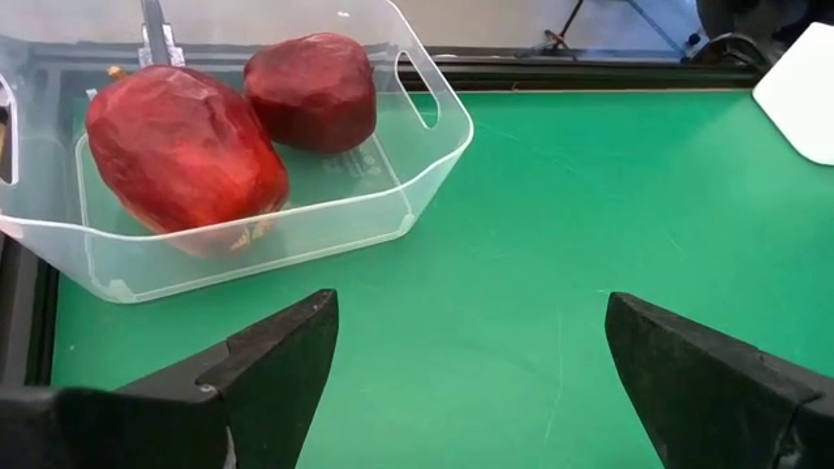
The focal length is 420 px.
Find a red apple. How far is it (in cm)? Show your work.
Location: (308, 77)
Edge pixels: (303, 38), (317, 152)
Size in the image = √((317 - 303)² + (152 - 38)²) = 115 px
True size ≈ 6.7 cm
Depth = focal length × true size / size in the image = 420 × 6.7 / 115 = 24.5 cm
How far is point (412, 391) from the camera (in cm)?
22.6
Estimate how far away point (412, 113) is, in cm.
27.5
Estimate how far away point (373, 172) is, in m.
0.302
